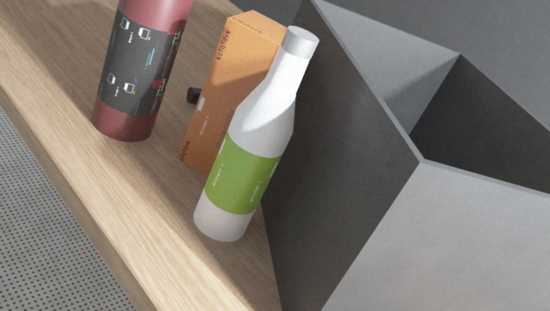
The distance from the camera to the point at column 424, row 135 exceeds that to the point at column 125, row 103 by 17.9 cm.
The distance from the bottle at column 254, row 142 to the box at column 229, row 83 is 11.7 cm.
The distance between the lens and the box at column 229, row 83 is 54.4 cm.
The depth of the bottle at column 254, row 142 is 45.4 cm.
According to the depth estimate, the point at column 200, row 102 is 56.6 cm from the camera.
